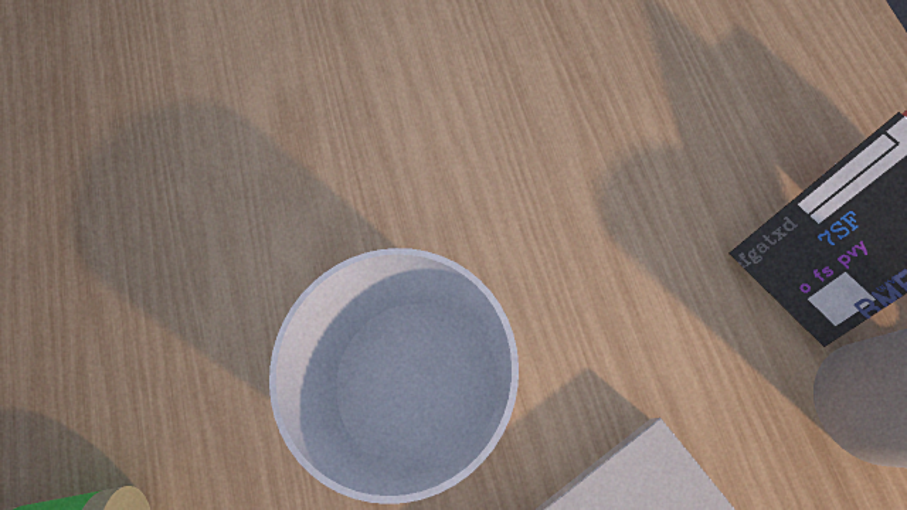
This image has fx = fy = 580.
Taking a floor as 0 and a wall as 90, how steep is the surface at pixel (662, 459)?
0 deg
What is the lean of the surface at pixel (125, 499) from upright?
0 deg
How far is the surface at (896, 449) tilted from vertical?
0 deg
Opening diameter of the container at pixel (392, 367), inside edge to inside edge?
131 mm
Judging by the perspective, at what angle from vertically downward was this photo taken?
18 deg
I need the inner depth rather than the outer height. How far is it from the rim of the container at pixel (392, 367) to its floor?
95 mm
